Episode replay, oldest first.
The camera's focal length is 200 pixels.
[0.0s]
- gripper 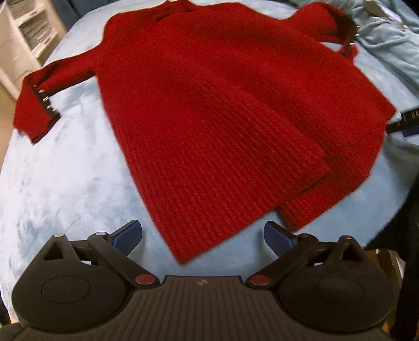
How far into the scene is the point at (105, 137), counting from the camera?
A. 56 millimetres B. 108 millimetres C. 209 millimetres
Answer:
C. 209 millimetres
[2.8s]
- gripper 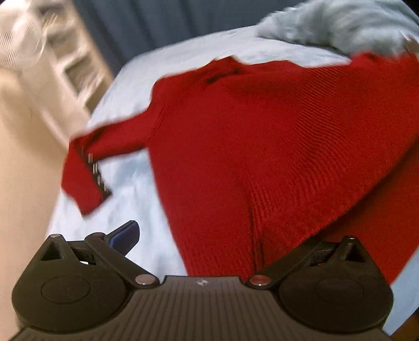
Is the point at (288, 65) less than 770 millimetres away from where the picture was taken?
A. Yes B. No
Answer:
A. Yes
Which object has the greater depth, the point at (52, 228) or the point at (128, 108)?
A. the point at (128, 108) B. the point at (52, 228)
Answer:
A. the point at (128, 108)
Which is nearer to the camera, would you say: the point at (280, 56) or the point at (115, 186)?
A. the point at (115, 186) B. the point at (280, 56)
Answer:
A. the point at (115, 186)
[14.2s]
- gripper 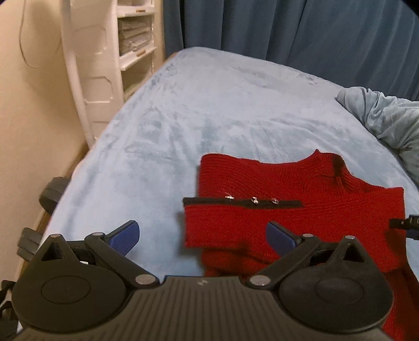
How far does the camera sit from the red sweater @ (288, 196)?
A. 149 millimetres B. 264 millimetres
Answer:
B. 264 millimetres
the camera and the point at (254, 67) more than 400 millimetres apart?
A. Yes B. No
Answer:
A. Yes
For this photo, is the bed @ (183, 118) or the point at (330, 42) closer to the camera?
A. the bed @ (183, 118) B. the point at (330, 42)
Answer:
A. the bed @ (183, 118)
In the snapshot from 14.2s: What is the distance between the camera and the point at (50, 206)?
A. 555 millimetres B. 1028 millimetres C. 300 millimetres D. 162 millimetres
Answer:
A. 555 millimetres
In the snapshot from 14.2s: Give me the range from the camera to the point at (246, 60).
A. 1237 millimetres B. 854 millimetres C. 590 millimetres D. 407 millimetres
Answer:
B. 854 millimetres
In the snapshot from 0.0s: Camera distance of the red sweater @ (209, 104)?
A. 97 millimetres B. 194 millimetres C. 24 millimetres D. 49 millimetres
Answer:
B. 194 millimetres
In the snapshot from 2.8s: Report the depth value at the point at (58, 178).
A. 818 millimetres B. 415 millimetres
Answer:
A. 818 millimetres
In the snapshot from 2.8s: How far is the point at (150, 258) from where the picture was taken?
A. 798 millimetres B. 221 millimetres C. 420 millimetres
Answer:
B. 221 millimetres
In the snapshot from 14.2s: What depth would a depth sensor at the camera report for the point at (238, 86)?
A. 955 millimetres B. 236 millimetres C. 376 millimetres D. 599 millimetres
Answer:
D. 599 millimetres
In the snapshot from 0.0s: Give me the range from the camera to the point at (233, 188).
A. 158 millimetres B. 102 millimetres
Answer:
A. 158 millimetres
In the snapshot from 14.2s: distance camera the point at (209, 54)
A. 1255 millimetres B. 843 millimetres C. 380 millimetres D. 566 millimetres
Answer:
B. 843 millimetres
